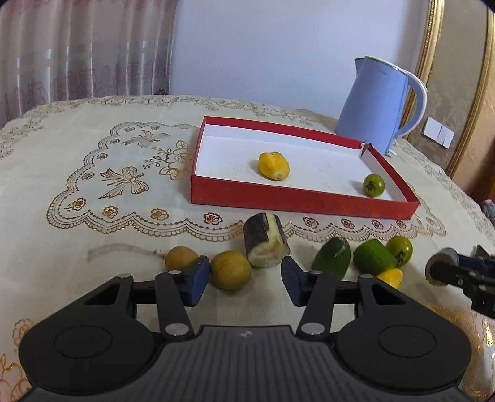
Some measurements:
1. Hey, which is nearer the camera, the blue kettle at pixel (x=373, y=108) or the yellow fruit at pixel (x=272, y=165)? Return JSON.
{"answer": "yellow fruit"}
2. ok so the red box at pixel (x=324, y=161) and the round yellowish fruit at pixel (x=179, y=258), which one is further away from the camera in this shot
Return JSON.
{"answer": "red box"}
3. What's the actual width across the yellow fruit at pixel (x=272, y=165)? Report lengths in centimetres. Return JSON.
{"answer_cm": 4.1}
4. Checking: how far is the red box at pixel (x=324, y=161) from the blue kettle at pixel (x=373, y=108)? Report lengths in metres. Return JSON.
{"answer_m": 0.232}
